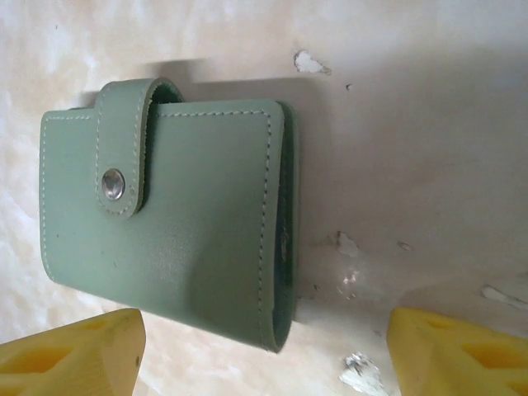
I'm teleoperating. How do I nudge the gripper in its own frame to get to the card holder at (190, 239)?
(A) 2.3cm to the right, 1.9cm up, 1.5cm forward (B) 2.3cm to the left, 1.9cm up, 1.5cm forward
(B)
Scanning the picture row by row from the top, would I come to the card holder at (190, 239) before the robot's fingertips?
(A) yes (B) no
(A)
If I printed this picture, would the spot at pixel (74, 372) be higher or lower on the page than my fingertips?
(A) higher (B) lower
(B)
